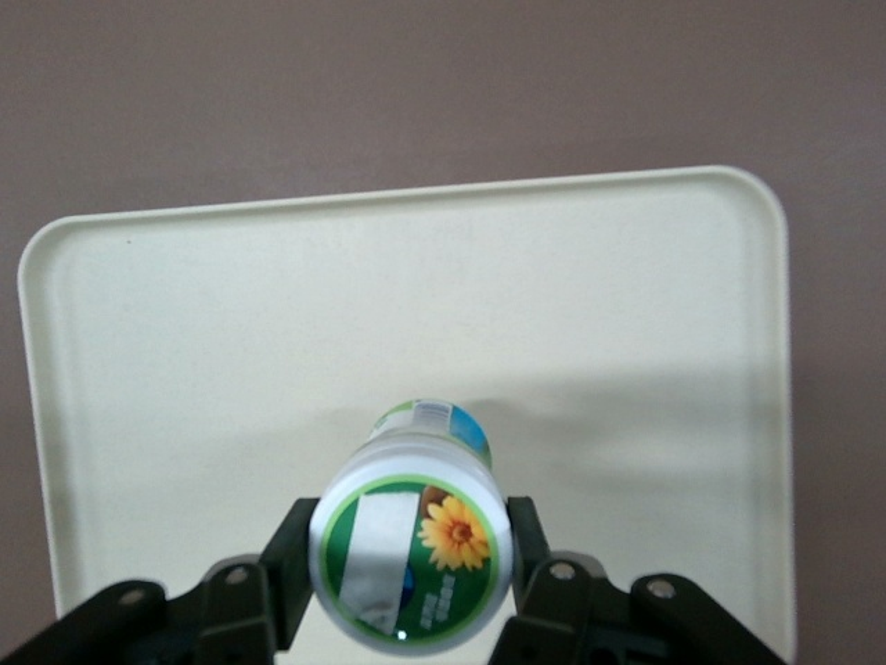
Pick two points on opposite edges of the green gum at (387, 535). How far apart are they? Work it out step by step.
True size ≈ 5.0 cm
Endpoints: (309, 558), (502, 504)
Size in the image = √((502 − 309)² + (558 − 504)²) = 200 px
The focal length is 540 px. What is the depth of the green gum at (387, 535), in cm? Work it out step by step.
Depth = focal length × true size / size in the image = 540 × 5.0 / 200 = 13.5 cm
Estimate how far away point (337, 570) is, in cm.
13.1
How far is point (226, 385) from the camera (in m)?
0.289
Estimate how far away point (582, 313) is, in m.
0.272
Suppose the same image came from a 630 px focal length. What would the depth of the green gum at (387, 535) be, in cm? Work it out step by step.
Depth = focal length × true size / size in the image = 630 × 5.0 / 200 = 15.8 cm
